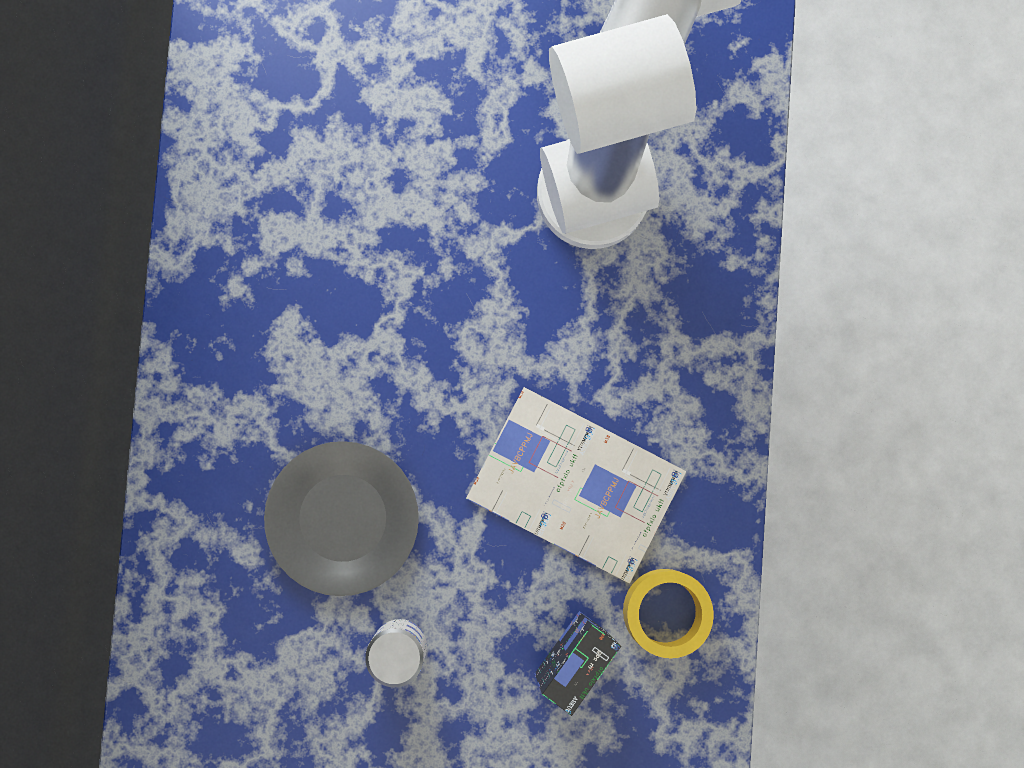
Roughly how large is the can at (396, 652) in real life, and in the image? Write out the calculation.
True size ≈ 6.4 cm
Edge pixels: (371, 640), (422, 665)
Size in the image = sqrt((422 - 371)^2 + (665 - 640)^2) = 57 px
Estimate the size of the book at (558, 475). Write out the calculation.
True size ≈ 22.3 cm
Edge pixels: (495, 443), (657, 527)
Size in the image = sqrt((657 - 495)^2 + (527 - 443)^2) = 182 px
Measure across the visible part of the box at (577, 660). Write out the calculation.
True size ≈ 9.6 cm
Edge pixels: (550, 699), (601, 627)
Size in the image = sqrt((601 - 550)^2 + (699 - 627)^2) = 88 px
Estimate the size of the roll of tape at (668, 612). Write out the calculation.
True size ≈ 10.8 cm
Edge pixels: (636, 580), (700, 645)
Size in the image = sqrt((700 - 636)^2 + (645 - 580)^2) = 91 px
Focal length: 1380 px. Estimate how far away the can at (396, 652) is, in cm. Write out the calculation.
Distance = focal length * true size / size in the image = 1380 * 6.4 / 57 = 154.9 cm
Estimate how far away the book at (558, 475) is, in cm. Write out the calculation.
Distance = focal length * true size / size in the image = 1380 * 22.3 / 182 = 169.1 cm
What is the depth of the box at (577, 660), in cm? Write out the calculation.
Distance = focal length * true size / size in the image = 1380 * 9.6 / 88 = 150.5 cm
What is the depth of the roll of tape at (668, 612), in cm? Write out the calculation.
Distance = focal length * true size / size in the image = 1380 * 10.8 / 91 = 163.8 cm
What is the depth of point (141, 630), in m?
1.671
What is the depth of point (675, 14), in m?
1.355
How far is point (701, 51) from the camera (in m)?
1.749
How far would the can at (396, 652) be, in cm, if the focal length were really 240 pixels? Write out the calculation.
Distance = focal length * true size / size in the image = 240 * 6.4 / 57 = 26.9 cm
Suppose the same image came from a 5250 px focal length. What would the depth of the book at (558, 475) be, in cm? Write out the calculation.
Distance = focal length * true size / size in the image = 5250 * 22.3 / 182 = 643.3 cm
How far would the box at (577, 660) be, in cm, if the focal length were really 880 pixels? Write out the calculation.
Distance = focal length * true size / size in the image = 880 * 9.6 / 88 = 96.0 cm
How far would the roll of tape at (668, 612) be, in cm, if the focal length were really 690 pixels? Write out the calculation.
Distance = focal length * true size / size in the image = 690 * 10.8 / 91 = 81.9 cm
